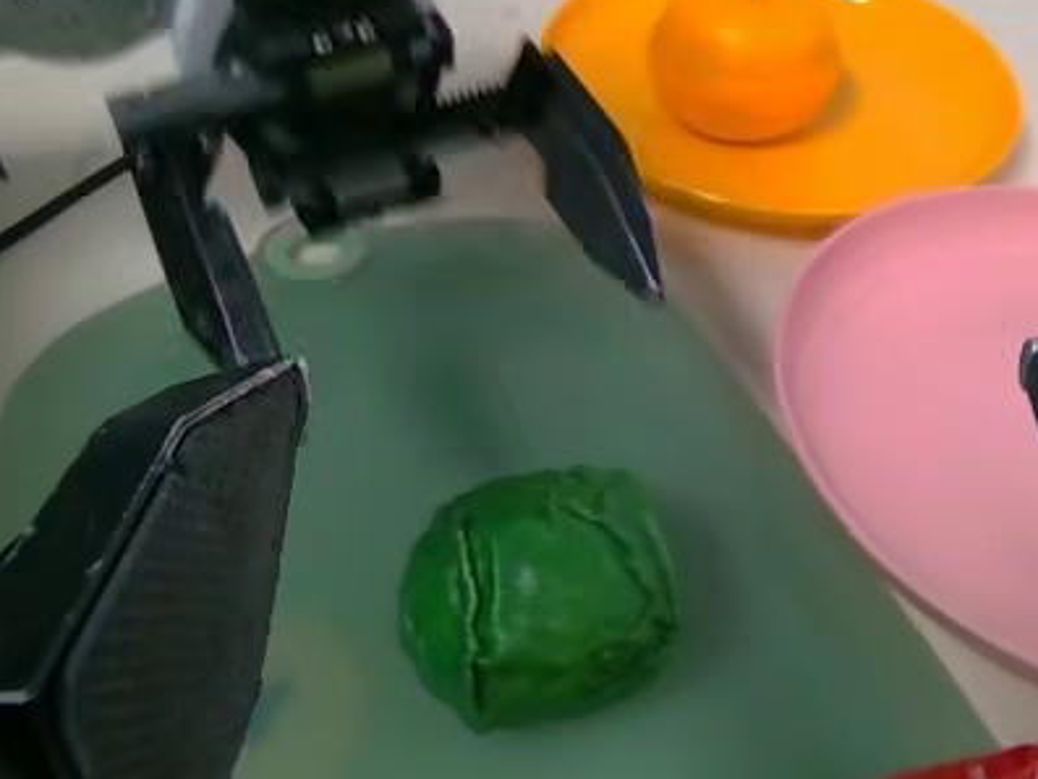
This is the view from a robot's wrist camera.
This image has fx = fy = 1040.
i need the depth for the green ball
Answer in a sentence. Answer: The photo places the green ball at a depth of 0.214 m.
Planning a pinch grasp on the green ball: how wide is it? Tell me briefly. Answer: The green ball measures 0.058 m across.
